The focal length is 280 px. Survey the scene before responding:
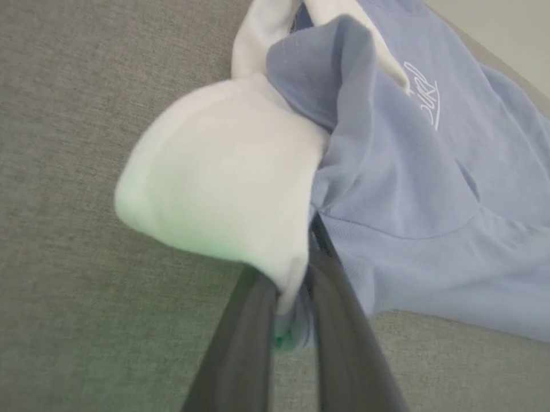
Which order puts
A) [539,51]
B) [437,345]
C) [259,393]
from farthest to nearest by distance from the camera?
[539,51] > [437,345] > [259,393]

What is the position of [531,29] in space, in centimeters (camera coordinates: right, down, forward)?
(92.6, -63.7, 91.2)

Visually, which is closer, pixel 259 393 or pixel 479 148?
pixel 259 393

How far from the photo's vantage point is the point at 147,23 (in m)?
0.140

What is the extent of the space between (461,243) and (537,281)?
0.342ft

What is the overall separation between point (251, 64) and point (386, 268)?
0.425 feet

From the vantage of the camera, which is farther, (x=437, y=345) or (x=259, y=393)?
(x=437, y=345)

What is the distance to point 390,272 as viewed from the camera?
0.146 m

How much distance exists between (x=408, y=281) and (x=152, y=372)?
0.424ft

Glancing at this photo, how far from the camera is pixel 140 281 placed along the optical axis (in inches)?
4.47

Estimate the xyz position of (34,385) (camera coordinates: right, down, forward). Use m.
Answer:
(-0.083, 0.063, 0.096)

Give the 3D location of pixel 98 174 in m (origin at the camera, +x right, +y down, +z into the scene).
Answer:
(-0.073, -0.013, 0.115)

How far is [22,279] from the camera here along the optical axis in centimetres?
10.0

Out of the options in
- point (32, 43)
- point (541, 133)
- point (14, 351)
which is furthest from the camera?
point (541, 133)

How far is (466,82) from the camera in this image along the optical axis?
0.817ft

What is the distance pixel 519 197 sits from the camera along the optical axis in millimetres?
237

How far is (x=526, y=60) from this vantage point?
1031 mm

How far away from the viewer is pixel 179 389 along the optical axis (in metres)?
0.112

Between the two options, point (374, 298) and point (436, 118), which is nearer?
point (374, 298)

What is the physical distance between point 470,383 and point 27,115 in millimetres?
275

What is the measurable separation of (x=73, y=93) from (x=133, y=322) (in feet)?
0.327

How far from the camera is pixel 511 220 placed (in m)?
0.221

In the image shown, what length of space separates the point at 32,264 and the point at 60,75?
0.080 m
